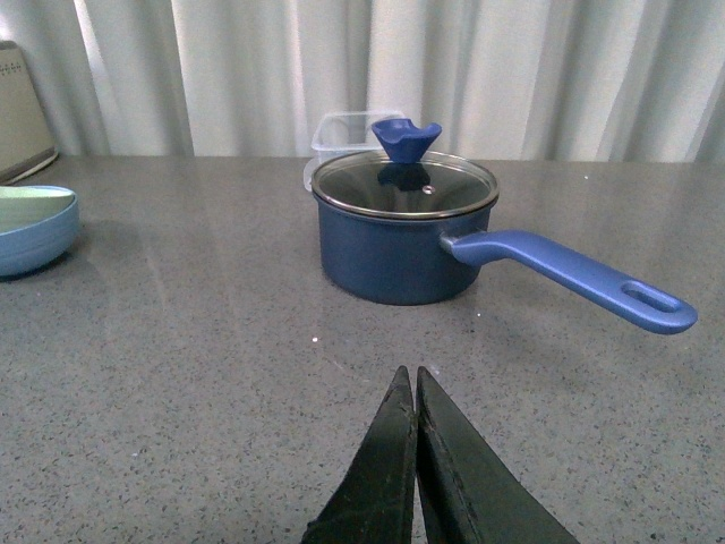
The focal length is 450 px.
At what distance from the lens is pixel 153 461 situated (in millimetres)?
263

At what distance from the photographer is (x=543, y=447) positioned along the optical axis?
27.3 centimetres

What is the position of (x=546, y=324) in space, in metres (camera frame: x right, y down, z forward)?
(0.153, 0.039, 0.376)

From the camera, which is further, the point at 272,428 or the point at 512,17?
the point at 512,17

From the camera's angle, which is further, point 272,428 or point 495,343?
point 495,343

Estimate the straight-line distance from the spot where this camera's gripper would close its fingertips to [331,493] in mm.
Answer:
176

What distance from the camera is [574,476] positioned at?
256 mm

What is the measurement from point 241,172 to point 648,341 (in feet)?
1.933

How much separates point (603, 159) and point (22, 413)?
85.5 centimetres

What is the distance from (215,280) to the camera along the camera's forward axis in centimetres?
43.4

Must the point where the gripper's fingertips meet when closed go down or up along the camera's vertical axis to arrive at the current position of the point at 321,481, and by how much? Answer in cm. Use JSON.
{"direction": "down", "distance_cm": 9.2}

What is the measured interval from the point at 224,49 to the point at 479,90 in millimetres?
409

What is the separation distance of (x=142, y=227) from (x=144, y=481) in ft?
1.189

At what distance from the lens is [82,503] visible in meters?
0.242

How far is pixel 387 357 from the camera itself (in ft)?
1.119

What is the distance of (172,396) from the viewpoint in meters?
0.307

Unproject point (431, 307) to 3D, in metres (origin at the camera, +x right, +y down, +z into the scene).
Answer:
(0.060, 0.026, 0.396)

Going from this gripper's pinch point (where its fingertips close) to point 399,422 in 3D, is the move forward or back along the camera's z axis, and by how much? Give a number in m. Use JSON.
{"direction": "back", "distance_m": 0.020}

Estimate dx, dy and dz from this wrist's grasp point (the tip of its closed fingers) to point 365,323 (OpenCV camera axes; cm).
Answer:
(-0.6, 1.6, 27.6)

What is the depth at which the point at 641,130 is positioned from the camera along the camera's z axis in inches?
30.55

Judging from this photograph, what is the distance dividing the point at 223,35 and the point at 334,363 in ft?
1.968

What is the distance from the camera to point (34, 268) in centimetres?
44.3

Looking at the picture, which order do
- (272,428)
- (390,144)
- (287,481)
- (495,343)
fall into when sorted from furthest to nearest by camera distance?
(390,144) → (495,343) → (272,428) → (287,481)

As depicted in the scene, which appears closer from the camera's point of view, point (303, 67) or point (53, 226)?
point (53, 226)

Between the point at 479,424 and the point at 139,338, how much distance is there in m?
0.268

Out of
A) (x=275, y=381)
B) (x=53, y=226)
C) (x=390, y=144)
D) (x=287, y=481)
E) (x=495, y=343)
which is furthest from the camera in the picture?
(x=53, y=226)

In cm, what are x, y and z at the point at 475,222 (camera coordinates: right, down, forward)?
(9.2, -4.5, 37.1)
